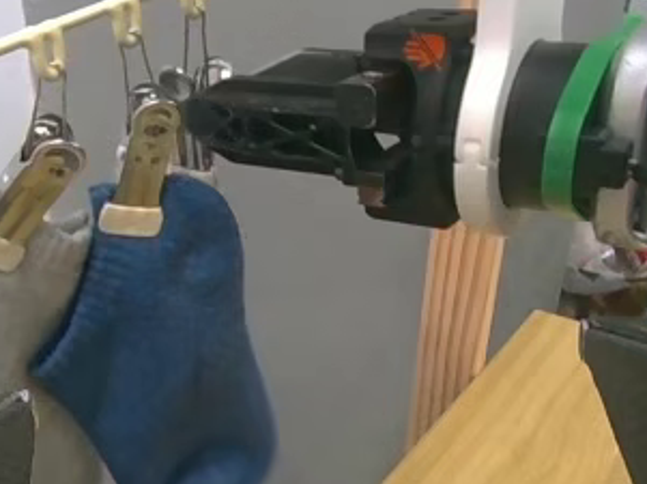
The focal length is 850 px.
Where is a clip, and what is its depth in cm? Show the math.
Location: (132, 214)
Opposite edges: (125, 236), (167, 102)
Size in pixels = √((167 − 125)² + (236 − 102)²) = 140 px
True size ≈ 4.1 cm
Distance from the camera = focal length × true size / size in pixels = 850 × 4.1 / 140 = 24.9 cm
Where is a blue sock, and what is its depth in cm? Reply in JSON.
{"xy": [151, 364], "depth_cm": 28.5}
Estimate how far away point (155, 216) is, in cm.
25.9
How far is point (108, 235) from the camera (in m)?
0.26
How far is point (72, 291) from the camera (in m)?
0.27
